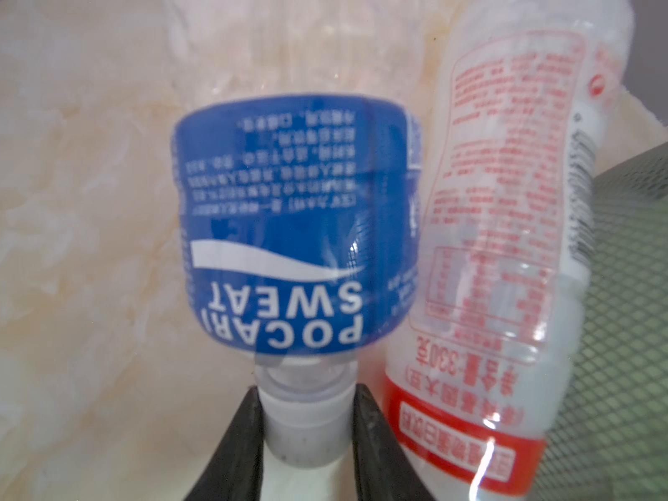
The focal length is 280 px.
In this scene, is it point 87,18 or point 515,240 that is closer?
point 515,240

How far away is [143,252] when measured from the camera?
4.05 inches

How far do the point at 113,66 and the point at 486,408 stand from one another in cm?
17.7

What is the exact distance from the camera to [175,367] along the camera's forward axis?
0.330 feet

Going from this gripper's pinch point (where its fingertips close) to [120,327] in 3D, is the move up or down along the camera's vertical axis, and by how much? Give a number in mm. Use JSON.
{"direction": "up", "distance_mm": 20}

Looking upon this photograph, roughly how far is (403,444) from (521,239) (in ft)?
0.202

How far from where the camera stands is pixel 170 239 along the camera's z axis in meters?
0.106

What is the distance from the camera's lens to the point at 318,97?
0.186 feet

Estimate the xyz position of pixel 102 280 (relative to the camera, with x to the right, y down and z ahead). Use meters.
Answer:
(-0.087, 0.011, 0.098)

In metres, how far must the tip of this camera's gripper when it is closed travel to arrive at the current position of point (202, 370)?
0.041

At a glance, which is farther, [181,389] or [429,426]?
[181,389]

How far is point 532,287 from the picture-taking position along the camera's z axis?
0.077 metres

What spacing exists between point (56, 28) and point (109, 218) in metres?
0.084

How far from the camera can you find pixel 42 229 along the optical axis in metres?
0.095

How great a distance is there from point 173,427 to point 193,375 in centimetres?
1.7

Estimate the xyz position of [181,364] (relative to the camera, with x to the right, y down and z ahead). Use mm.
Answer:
(-57, 39, 101)

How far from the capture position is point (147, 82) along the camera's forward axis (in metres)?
0.112

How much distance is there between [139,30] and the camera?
0.114m

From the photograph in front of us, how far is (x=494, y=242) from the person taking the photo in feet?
0.260

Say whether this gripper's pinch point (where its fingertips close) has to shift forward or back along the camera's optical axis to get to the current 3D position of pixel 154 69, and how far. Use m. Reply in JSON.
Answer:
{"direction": "forward", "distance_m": 0.018}

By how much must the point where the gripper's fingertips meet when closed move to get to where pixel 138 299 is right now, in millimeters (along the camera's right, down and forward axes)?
(-64, -29, 4)

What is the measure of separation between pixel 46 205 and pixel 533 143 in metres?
0.168

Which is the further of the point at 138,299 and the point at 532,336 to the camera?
the point at 138,299

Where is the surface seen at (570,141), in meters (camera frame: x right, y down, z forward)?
(0.069, -0.030, 0.088)

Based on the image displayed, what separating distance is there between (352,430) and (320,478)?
40mm
